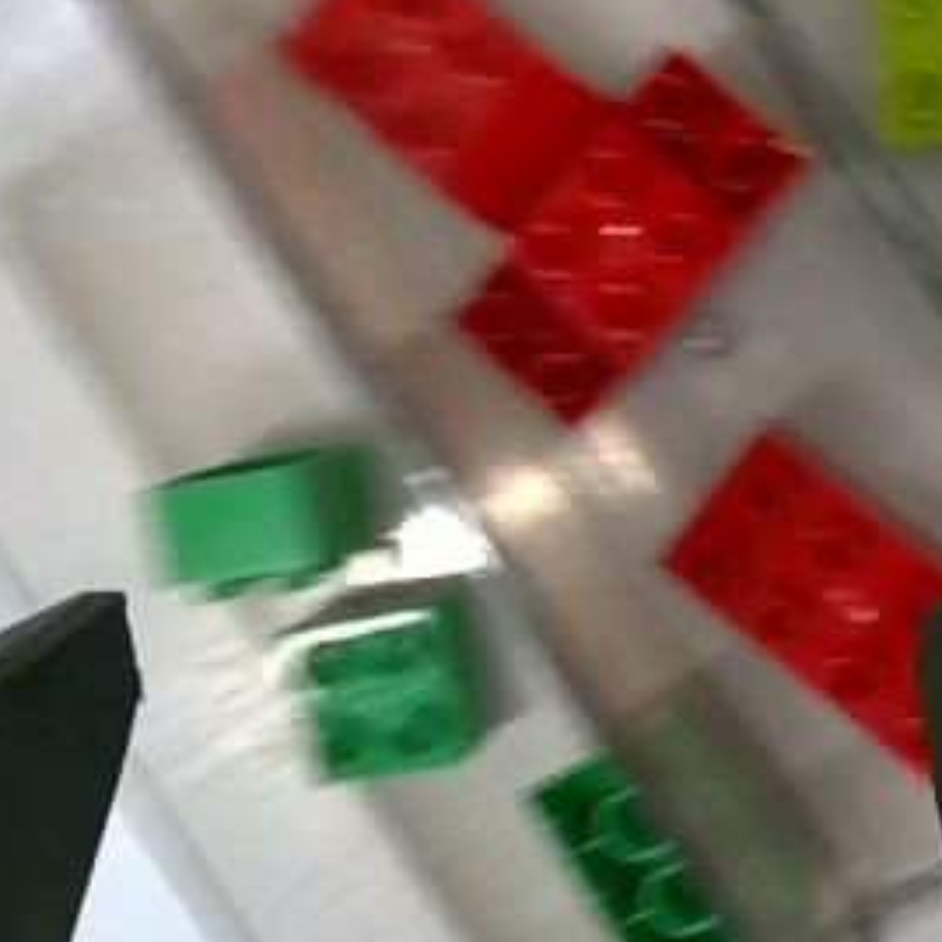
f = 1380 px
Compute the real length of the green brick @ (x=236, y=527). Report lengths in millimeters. 42 mm.
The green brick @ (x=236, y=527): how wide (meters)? 0.022 m.
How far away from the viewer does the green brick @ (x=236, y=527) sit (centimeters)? 25.0 cm.
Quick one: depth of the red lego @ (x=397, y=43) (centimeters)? 24.7 cm.
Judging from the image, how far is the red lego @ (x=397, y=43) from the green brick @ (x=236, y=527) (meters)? 0.092 m.
